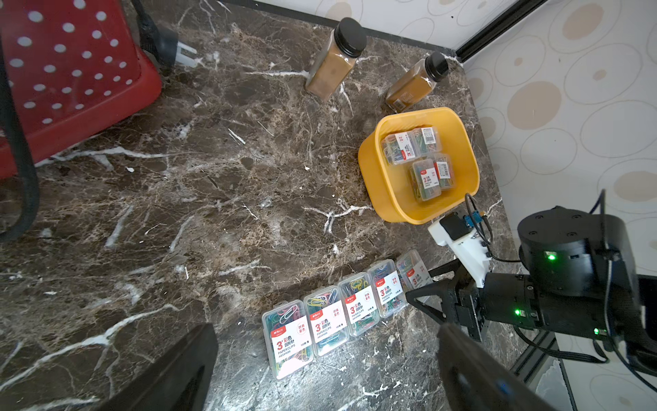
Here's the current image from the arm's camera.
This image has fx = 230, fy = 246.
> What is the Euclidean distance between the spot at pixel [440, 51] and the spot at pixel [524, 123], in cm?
~27.8 cm
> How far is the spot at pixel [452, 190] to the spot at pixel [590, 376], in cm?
~59.6 cm
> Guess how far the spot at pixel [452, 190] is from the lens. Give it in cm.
~45.7 cm
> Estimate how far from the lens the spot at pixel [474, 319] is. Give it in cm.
~28.0 cm
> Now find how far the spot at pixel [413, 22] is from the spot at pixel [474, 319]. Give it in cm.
~57.5 cm
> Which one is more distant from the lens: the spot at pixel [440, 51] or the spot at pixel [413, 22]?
the spot at pixel [440, 51]
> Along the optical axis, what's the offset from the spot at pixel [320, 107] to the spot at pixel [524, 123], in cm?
~21.5 cm
